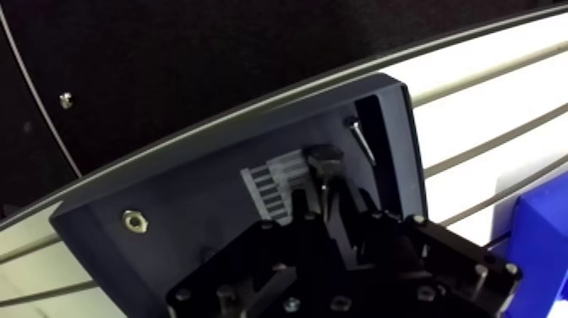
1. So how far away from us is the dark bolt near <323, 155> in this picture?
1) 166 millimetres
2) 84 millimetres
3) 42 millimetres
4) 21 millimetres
1
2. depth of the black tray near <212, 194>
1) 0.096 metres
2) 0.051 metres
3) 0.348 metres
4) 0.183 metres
4
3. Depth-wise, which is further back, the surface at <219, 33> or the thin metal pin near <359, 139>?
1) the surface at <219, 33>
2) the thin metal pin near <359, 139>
1
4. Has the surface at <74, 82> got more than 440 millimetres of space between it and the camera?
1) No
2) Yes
2
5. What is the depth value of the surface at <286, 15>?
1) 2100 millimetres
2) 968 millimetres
2
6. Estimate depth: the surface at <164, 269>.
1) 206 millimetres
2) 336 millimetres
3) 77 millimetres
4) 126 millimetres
1
